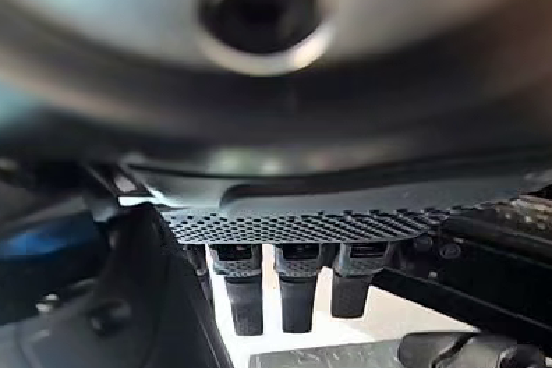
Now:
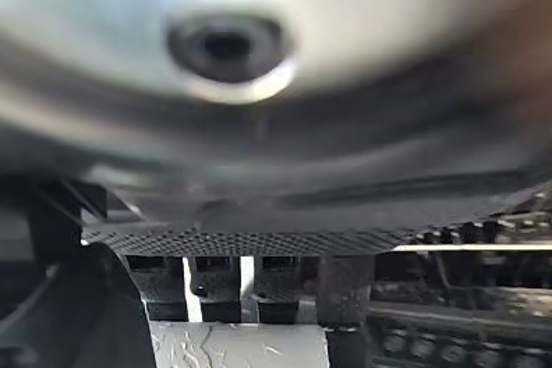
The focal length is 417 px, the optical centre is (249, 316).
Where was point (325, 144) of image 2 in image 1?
moved
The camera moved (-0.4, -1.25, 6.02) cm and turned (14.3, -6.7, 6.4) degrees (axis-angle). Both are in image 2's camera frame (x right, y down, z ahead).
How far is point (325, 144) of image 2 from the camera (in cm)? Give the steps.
Match in image 1: it moved, so can't triangulate
Depth ≈ 5.0 cm
